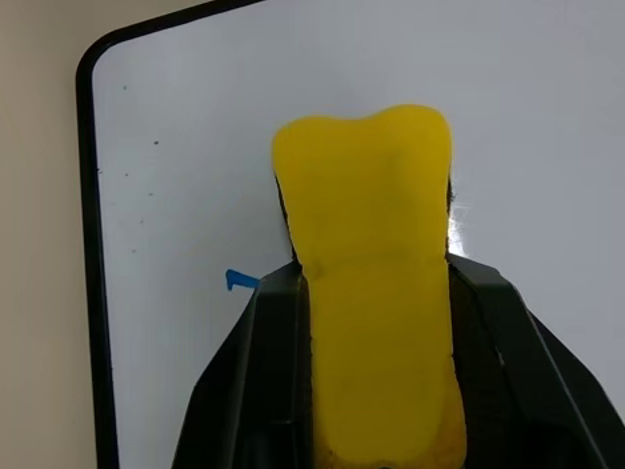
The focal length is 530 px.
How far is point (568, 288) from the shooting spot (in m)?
0.110

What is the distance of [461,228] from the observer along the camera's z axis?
0.386 feet

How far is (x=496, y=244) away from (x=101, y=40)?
121 millimetres

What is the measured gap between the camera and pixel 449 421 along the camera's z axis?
0.265 feet

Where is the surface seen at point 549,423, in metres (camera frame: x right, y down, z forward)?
(0.028, 0.022, 0.061)

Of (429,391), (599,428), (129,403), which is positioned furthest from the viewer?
(129,403)

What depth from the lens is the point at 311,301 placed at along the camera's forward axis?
90 millimetres

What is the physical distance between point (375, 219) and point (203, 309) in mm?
48

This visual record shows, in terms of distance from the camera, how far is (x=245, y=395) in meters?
0.066

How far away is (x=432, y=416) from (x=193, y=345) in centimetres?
5.8

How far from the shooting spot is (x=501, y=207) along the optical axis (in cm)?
11.8

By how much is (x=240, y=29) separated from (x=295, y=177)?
6.4 centimetres

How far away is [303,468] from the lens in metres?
0.065

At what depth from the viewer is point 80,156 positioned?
0.137 metres

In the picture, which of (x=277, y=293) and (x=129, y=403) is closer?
(x=277, y=293)

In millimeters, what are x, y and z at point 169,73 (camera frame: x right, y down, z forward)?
(-38, -43, 142)

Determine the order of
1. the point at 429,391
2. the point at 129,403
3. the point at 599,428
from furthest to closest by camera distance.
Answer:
the point at 129,403 → the point at 429,391 → the point at 599,428

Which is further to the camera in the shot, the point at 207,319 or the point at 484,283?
the point at 207,319

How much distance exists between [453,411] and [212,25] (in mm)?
117

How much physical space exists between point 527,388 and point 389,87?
8.7 centimetres

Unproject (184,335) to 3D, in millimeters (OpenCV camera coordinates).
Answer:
(-29, 23, 118)

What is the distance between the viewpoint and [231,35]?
14.3cm
